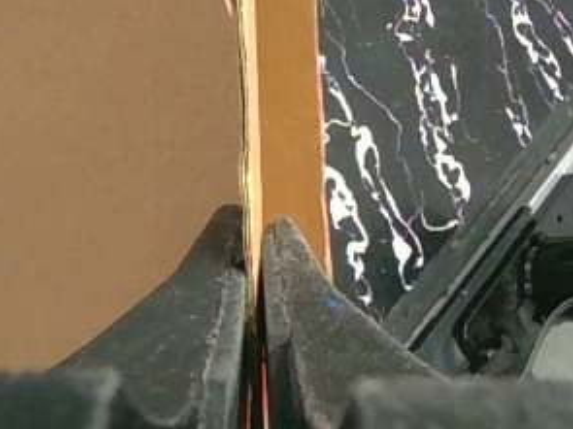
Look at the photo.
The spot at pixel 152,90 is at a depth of 17 centimetres.
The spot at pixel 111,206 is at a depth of 19 centimetres.
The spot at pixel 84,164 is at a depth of 20 centimetres.
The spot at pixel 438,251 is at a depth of 58 centimetres.
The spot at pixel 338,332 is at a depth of 9 centimetres.
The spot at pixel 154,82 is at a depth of 17 centimetres.
